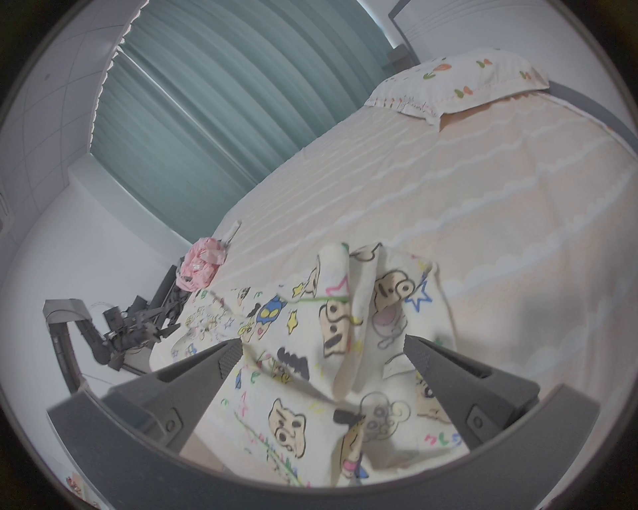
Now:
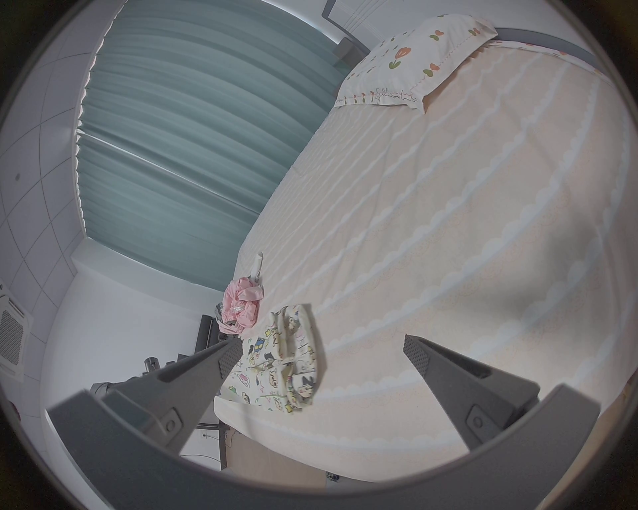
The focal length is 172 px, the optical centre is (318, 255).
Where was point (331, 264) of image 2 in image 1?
[286, 250]
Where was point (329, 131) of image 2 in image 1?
[348, 126]
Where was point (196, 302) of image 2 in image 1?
[170, 250]
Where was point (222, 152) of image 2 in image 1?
[242, 112]
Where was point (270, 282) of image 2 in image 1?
[234, 251]
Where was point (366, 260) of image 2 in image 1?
[316, 256]
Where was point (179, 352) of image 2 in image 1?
[138, 294]
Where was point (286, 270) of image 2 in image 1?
[251, 244]
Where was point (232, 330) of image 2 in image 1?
[187, 286]
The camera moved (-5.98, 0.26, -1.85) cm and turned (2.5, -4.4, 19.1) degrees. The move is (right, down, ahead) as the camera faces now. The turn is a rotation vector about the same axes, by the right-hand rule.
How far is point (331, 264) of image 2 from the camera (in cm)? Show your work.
Match in image 1: (286, 250)
Lens distortion: small
Corrected for the turn = (286, 250) rotated by (-2.5, 4.4, -19.1) degrees = (301, 266)
Disparity in x = 301 − 331 = -30 px
Pixels from centre = 301 − 318 = -17 px
Depth = (focal length × move right − pixels from centre × move ahead) / disparity = (172 × (-5.98) − (-17) × (-1.85)) / (-30) = (-1028.56 − 31.45) / (-30) = -1060.01 / (-30) = 35.3 cm
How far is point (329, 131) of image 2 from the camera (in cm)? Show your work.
Match in image 1: (348, 126)
Lens distortion: too large to triangulate
Estimated depth ≈ 74.5 cm
